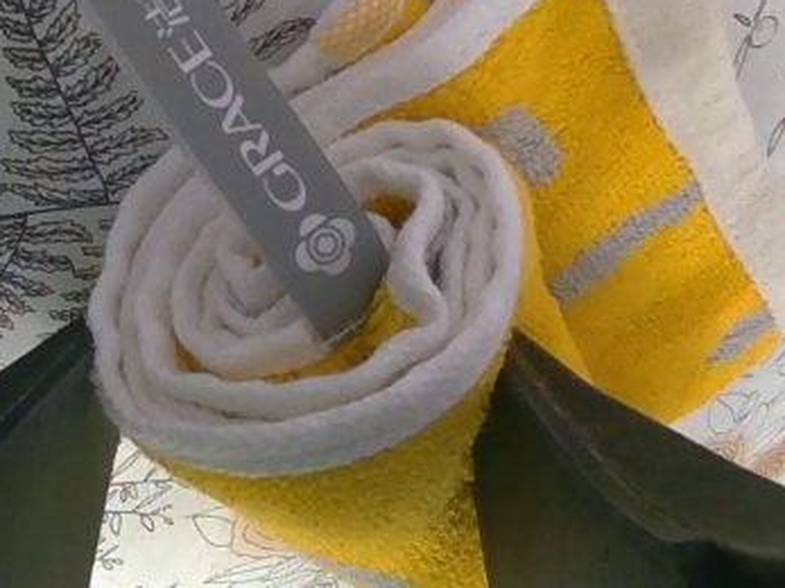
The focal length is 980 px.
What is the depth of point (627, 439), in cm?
9.3
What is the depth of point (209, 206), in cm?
12.3
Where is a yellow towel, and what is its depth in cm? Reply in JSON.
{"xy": [523, 111], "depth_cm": 13.4}
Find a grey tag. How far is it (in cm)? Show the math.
Position in the image: (243, 134)
Edge pixels: (166, 116), (251, 57)
Span in the image = sqrt((251 - 166)^2 + (116 - 57)^2) = 103 px
Actual span ≈ 1.2 cm
Depth = focal length * actual span / span in the image = 980 * 1.2 / 103 = 11.4 cm
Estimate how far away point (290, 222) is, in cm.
11.1
